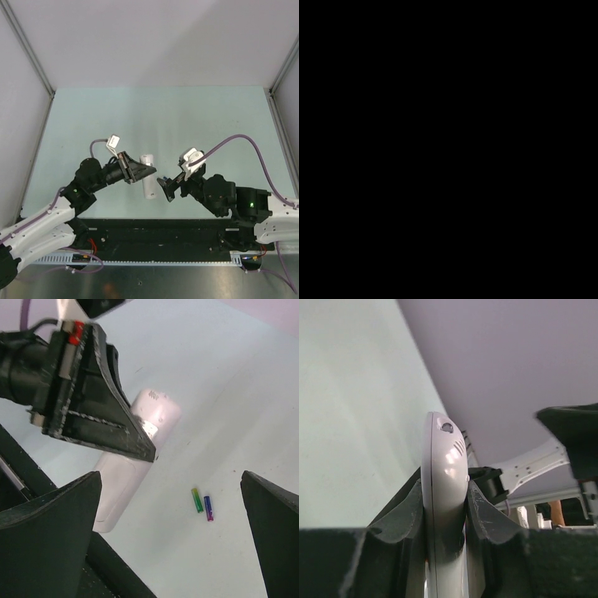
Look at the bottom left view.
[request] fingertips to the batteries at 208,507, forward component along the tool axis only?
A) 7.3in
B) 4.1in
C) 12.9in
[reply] B
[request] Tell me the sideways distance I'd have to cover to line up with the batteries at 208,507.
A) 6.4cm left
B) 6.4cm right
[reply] B
